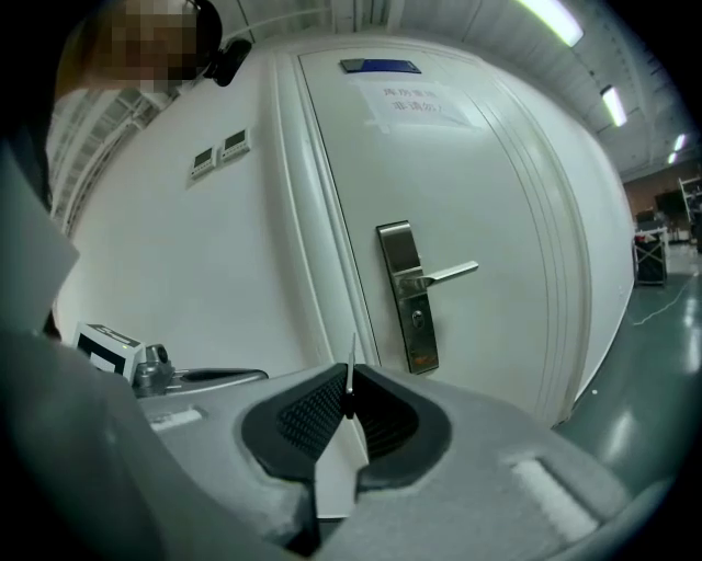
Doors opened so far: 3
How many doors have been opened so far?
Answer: 3 doors
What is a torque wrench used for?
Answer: It is used to tighten a bolt or nut to a specific torque.
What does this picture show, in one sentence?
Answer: A wide-angle view past a gripper shows a closed pale door in a white wall, with a green floor stretching away on the right.
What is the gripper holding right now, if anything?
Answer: Nothing that can be seen
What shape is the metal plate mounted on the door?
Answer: It is a long, narrow rectangle.
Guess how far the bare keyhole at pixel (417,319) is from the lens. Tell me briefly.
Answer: Somewhere near 31.3 cm.
